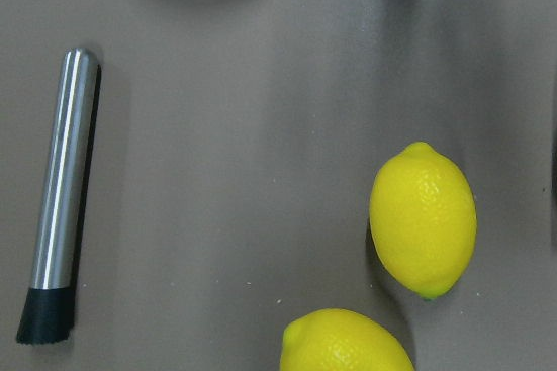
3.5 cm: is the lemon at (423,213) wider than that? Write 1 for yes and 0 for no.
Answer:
1
